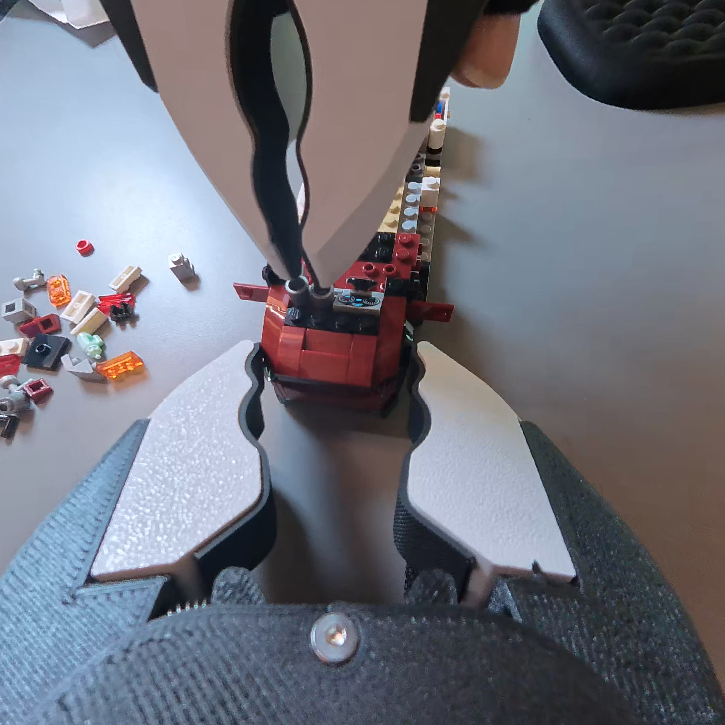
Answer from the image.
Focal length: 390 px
is pixel (x=594, y=291) further away than 40 centimetres from cam
Answer yes or no. no
Give me the depth of pixel (x=14, y=548). Answer in centimeters. No need to be exact. Tell me briefly. The depth is 14 centimetres.
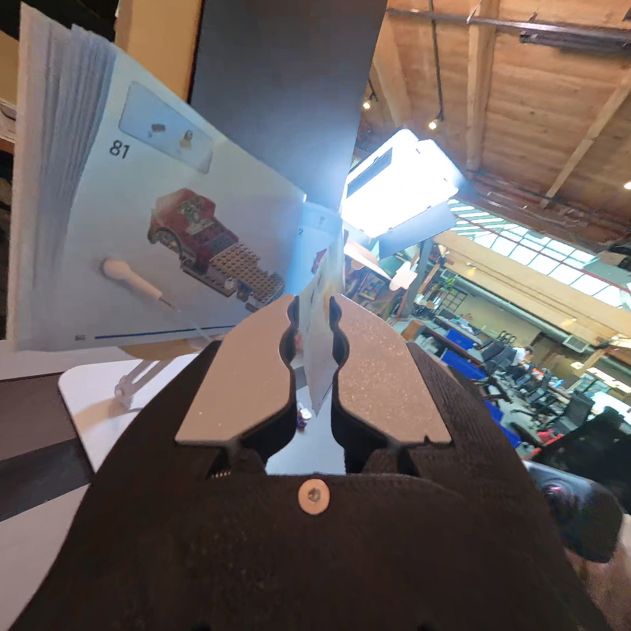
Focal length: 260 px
is pixel (x=519, y=451) further away than 600 centimetres from cam
Answer yes or no. no
Give me the depth of pixel (x=346, y=316). Answer in centimeters. No need to be exact. Tell me briefly. The depth is 11 centimetres.
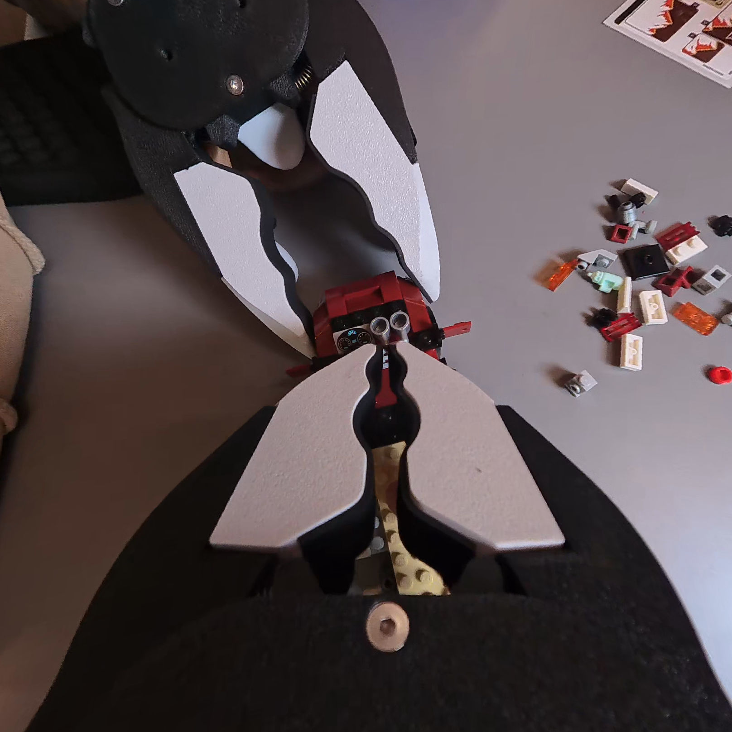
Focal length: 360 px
is pixel (x=378, y=169) further away than 8.6 centimetres from cam
Answer yes or no. yes
Give me the depth of pixel (x=105, y=466). Answer in centimeters. No need to be exact. Tell me briefly. The depth is 20 centimetres.
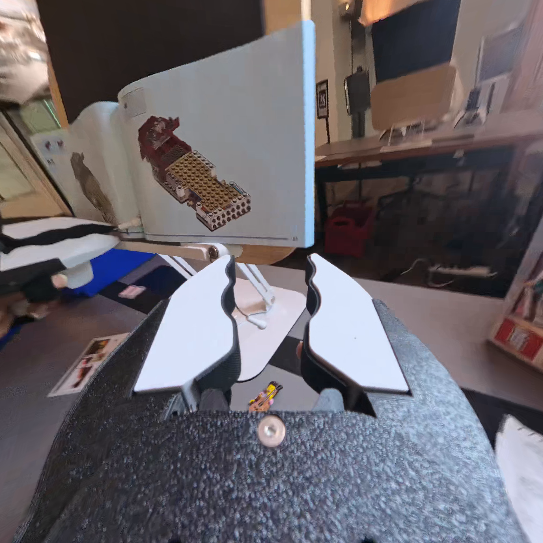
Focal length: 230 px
is pixel (x=507, y=120) further away than 280 centimetres from cam
Answer yes or no. no
Give me the depth of pixel (x=41, y=422). Answer in centimeters. No need to be exact. Tell me briefly. The depth is 27 centimetres.
